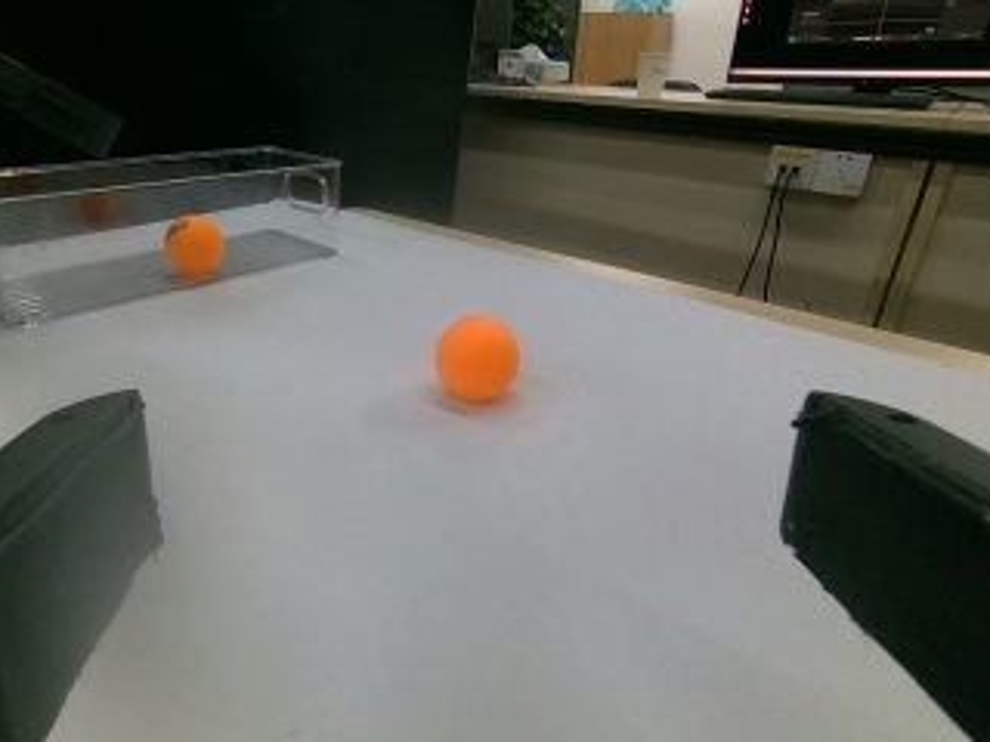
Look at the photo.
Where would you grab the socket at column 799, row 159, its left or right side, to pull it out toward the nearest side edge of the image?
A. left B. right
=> B
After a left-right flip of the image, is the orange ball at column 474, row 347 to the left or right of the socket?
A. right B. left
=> A
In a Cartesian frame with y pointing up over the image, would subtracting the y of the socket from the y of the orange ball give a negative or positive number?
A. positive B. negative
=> B
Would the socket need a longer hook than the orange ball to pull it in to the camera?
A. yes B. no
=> A
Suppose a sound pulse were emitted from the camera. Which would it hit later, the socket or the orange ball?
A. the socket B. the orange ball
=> A
